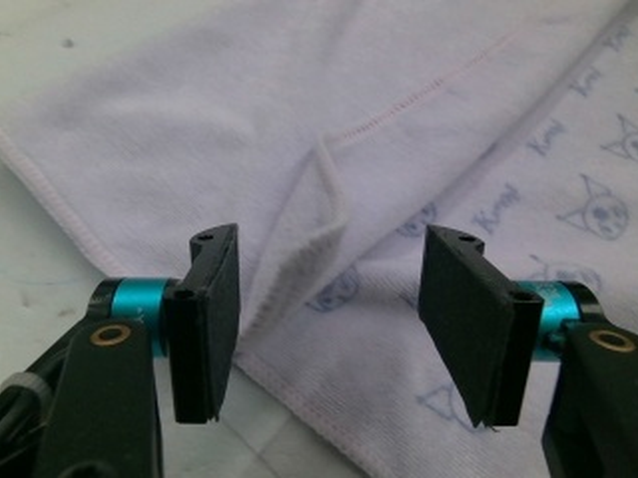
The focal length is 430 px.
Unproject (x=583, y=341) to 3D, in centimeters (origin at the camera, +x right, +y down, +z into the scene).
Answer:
(4.1, 1.6, 7.0)

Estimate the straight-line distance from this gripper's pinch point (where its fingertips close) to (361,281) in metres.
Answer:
0.036

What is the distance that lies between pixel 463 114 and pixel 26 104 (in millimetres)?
189

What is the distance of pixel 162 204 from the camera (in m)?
0.161

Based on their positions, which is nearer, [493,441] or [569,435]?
[569,435]

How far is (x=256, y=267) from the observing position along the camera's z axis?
0.148 metres

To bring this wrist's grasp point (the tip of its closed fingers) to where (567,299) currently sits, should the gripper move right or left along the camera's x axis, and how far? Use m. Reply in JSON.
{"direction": "right", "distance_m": 0.043}

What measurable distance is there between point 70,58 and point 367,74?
5.66 inches

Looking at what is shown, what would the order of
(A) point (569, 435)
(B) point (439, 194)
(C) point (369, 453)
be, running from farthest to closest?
(B) point (439, 194) > (C) point (369, 453) > (A) point (569, 435)

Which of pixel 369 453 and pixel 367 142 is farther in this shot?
pixel 367 142

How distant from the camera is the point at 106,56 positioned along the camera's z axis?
0.658ft

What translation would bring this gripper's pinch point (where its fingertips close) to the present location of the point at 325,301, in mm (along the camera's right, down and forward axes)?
(0, 13, 31)

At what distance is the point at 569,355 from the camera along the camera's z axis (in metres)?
0.071

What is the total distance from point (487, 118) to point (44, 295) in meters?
0.196

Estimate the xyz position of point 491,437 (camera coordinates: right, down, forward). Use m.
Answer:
(0.053, 0.061, 0.136)

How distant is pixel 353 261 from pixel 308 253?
18mm

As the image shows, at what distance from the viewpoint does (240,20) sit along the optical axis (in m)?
0.228

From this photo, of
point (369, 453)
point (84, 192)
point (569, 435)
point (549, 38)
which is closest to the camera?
point (569, 435)

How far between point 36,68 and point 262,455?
0.196 meters

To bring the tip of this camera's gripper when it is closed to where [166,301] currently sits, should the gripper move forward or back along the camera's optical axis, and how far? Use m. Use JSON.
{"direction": "back", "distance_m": 0.042}

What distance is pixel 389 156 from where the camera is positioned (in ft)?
0.593

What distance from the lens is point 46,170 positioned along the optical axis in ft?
0.522

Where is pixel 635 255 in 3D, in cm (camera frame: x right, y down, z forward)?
(12.5, 0.7, 18.0)

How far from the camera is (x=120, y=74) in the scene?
0.614ft

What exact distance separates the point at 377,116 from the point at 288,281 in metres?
0.098

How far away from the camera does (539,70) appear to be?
228 millimetres

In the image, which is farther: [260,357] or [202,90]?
[202,90]
